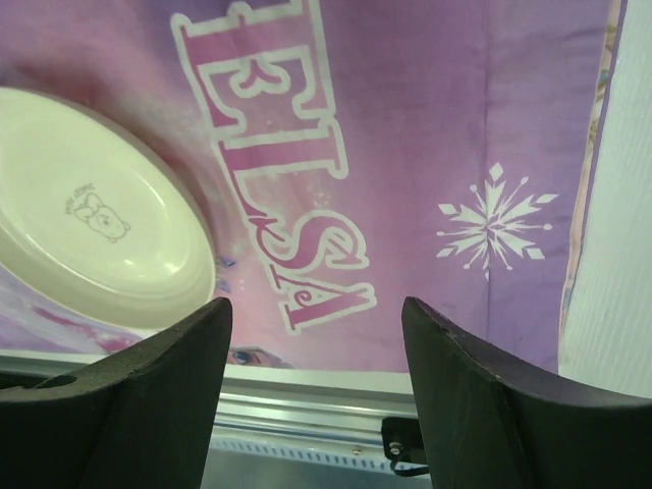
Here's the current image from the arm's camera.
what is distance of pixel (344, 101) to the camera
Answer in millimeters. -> 201 mm
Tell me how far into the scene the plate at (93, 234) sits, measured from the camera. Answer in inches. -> 11.8 in
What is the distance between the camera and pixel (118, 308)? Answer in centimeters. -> 33.7 cm
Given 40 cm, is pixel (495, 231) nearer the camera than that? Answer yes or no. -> yes
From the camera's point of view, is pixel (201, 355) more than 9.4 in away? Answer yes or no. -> no
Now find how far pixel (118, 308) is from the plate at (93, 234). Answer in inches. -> 2.8 in
